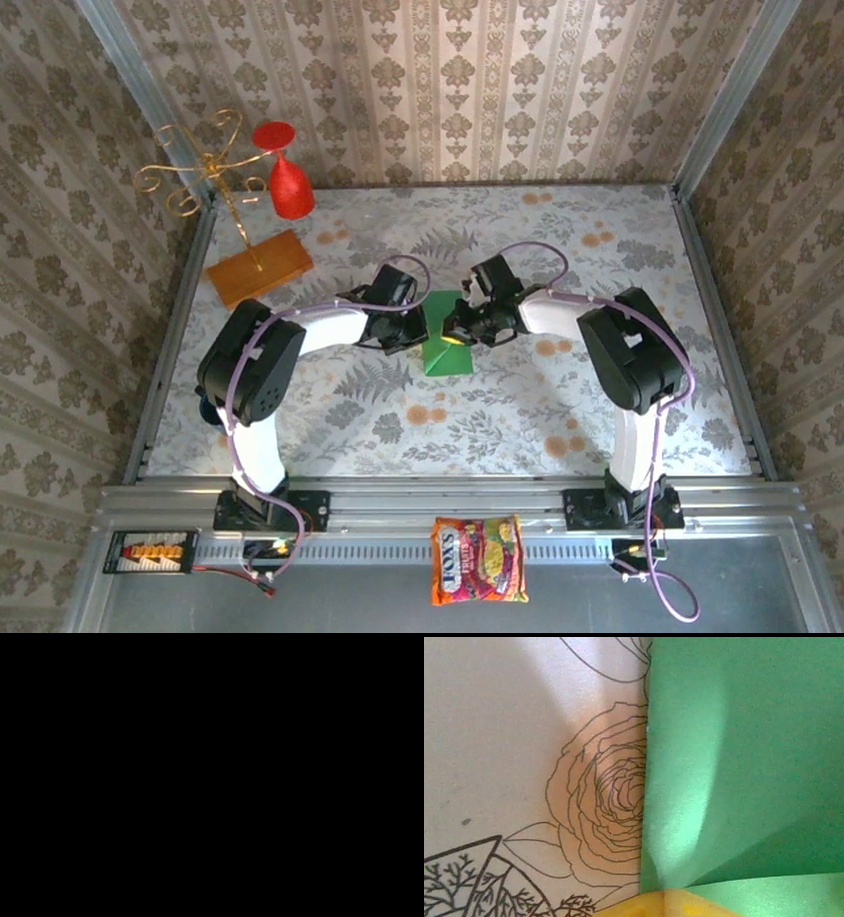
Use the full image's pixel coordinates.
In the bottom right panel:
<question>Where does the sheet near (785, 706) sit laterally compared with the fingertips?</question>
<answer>right: 3.0 centimeters</answer>
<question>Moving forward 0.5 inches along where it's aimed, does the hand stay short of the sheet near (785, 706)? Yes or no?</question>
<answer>yes</answer>
